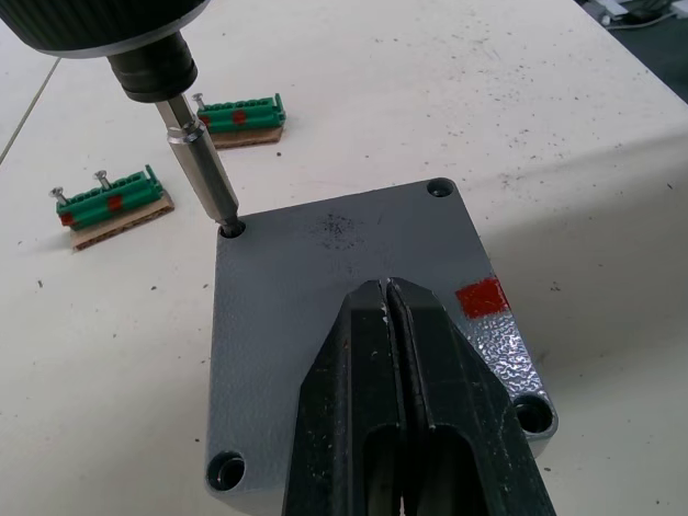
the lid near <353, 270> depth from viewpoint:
11.2 cm.
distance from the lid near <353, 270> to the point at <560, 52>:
24.0 cm.
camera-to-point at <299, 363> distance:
9.6 cm.
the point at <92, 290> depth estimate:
19.1 cm.
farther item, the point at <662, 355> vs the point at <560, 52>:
The point at <560, 52>.
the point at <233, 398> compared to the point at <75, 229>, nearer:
The point at <233, 398>.
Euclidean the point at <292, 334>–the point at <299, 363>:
0.8 cm.
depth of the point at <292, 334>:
10.2 cm.
